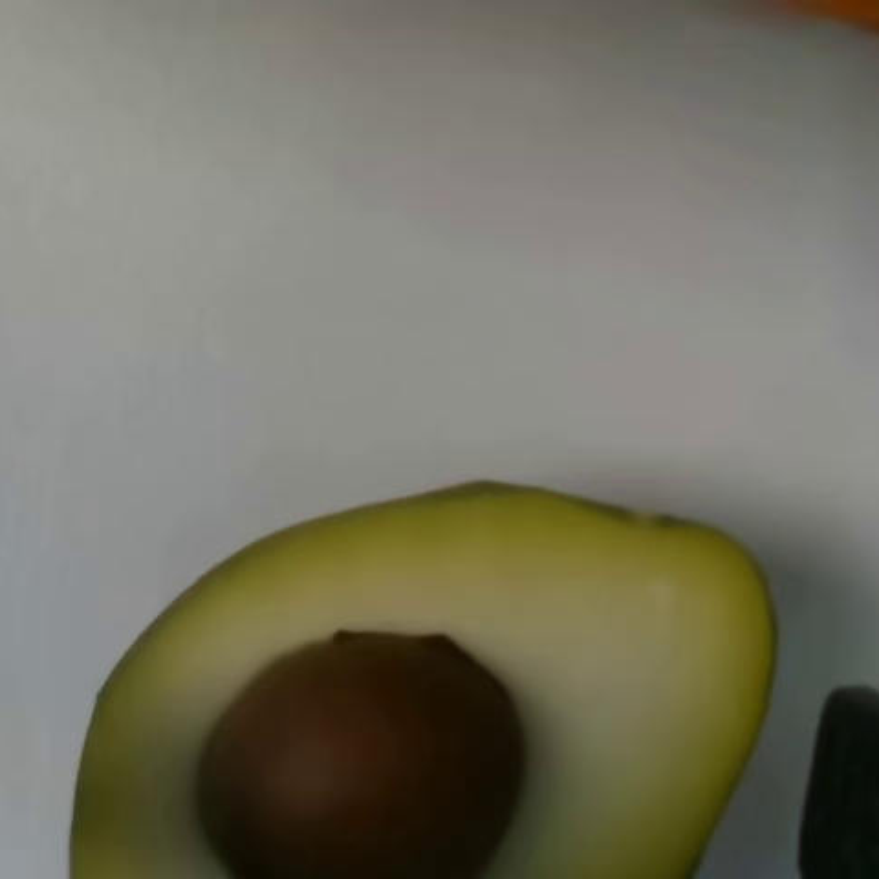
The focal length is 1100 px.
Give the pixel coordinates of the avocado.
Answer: x=480, y=625
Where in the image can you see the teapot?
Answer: Not visible
